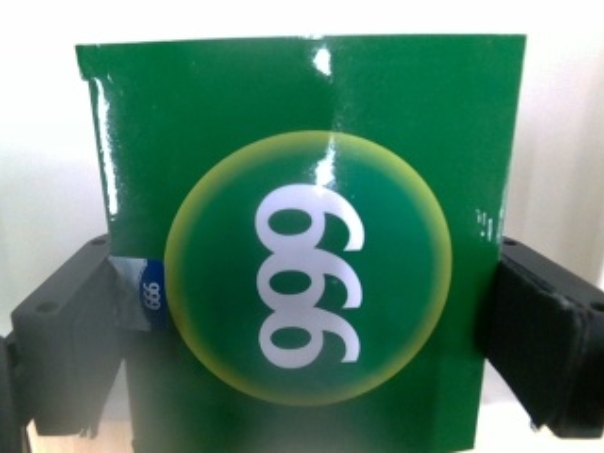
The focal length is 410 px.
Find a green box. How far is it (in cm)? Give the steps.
Position in the image: (306, 153)
Edges: (113, 245), (498, 242)
Span in pixels = sqrt((498 - 113)**2 + (245 - 242)**2) = 385 px
Physical span ~ 7.3 cm
Depth = focal length * physical span / span in pixels = 410 * 7.3 / 385 = 7.8 cm
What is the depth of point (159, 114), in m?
0.072
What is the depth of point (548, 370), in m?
0.068
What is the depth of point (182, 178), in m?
0.074
